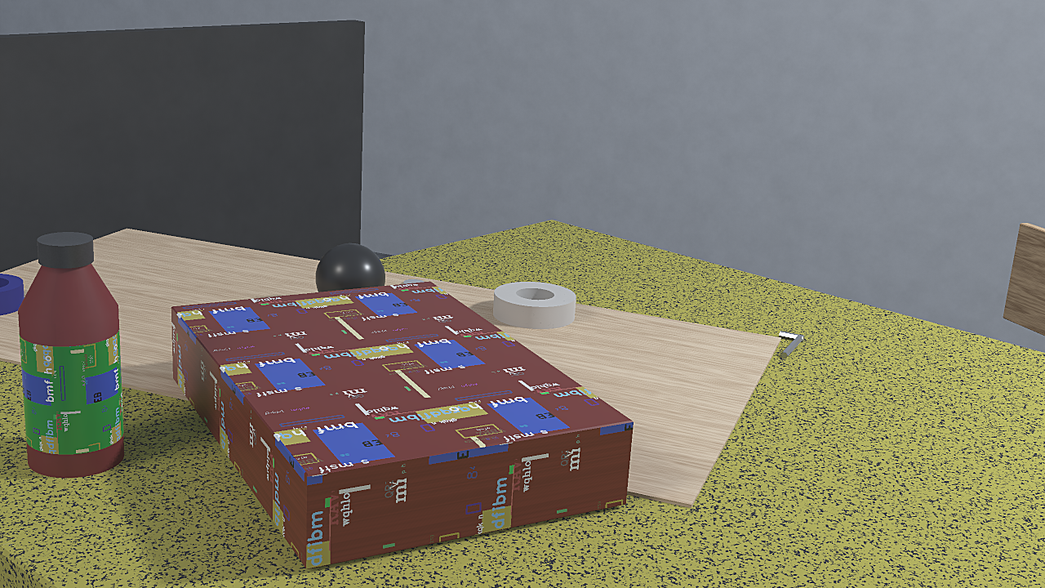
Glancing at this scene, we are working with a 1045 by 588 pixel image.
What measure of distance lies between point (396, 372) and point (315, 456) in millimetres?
128

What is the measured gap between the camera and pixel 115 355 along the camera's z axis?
735 millimetres

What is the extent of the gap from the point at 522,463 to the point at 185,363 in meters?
0.27

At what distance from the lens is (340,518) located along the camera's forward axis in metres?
0.65

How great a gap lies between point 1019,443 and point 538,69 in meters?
2.58

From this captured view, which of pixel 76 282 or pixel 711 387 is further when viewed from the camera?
pixel 711 387

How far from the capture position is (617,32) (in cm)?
322.7

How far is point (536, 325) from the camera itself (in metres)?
1.02

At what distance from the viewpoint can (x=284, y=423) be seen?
0.69 metres

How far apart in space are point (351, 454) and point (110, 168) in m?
0.78

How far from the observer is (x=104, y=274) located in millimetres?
1096

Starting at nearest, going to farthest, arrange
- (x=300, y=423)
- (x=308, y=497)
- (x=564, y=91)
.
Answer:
(x=308, y=497), (x=300, y=423), (x=564, y=91)

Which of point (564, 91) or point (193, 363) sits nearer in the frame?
point (193, 363)

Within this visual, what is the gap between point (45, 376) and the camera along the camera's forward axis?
2.345 ft

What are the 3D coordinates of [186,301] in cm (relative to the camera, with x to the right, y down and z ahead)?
(-27.6, 0.6, 104.0)

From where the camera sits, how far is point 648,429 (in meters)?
0.85

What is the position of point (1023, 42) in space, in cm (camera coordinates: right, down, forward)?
(114.4, -57.5, 289.2)
